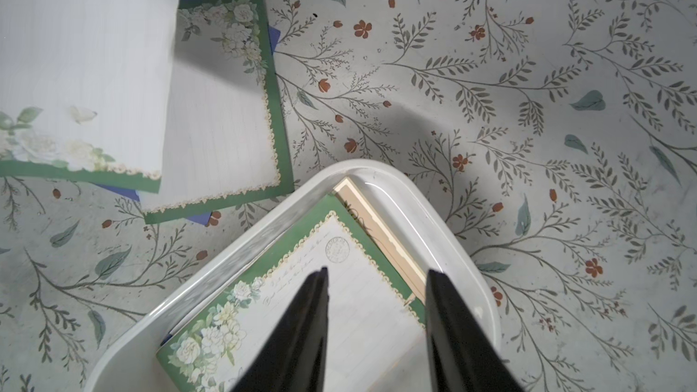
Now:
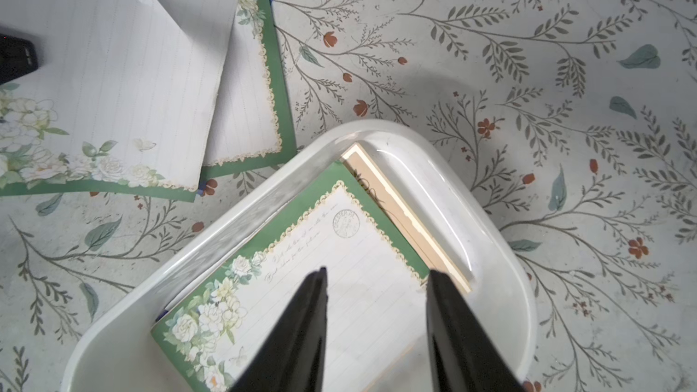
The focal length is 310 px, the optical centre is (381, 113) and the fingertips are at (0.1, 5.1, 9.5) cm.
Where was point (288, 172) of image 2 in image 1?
[288, 205]
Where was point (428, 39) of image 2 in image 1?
[409, 85]
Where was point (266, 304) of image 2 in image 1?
[264, 326]
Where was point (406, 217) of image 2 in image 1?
[391, 243]
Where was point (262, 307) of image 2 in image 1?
[260, 328]
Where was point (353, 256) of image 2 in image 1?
[344, 280]
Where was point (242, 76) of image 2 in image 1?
[246, 118]
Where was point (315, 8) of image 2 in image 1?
[311, 58]
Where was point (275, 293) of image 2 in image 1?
[272, 316]
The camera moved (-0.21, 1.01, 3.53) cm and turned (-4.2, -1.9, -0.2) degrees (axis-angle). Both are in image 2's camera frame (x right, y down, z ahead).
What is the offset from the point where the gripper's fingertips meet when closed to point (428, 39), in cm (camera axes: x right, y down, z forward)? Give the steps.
Match in image 1: (409, 85)
Lens distortion: small, but non-square pixels can throw off triangulation
Estimated depth: about 24.3 cm
Right of the camera: about 3.7 cm
Down from the camera: about -5.4 cm
From the fingertips = (right, down, depth) - fingertips = (3.7, -5.4, 24.3) - (0.1, 5.1, 9.5) = (3.6, -10.5, 14.8) cm
Would the fingertips close on that exact spot? no
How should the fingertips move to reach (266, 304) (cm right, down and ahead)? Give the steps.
Match in image 1: (264, 326)
Lens distortion: small
Without the rotation = (264, 326) rotated by (4.2, 1.9, 0.2) degrees = (280, 292)
Parallax in x = 280 - 266 = 14 px
Pixels from centre = 280 - 381 = -101 px
Depth = (focal length * move right - pixels from centre * move ahead) / parallax = (310 * (-0.21) - (-101) * 3.53) / 14 = (-65.1 - (-356.53)) / 14 = 291.43 / 14 = 20.8 cm
Right of the camera: about -7.7 cm
Down from the camera: about 11.9 cm
From the fingertips = (right, down, depth) - fingertips = (-7.7, 11.9, 20.8) - (0.1, 5.1, 9.5) = (-7.8, 6.8, 11.3) cm
Would the fingertips close on that exact spot? no
